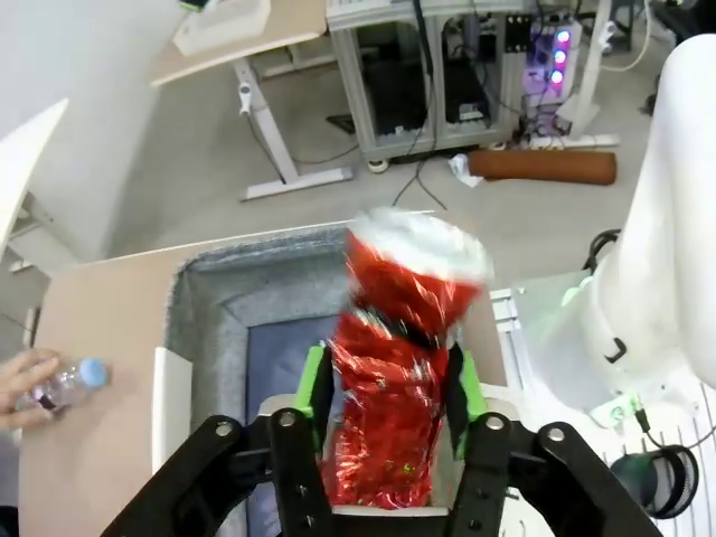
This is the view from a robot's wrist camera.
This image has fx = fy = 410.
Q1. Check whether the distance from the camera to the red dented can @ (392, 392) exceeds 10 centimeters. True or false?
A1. True.

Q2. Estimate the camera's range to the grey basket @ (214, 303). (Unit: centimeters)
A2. 37.4 centimeters.

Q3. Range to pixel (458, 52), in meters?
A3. 1.484 meters.

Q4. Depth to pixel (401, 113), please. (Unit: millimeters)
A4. 1463 millimeters.

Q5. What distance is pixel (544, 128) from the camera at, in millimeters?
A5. 1614 millimeters.

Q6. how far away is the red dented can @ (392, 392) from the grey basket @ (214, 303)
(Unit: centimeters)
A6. 28.5 centimeters.

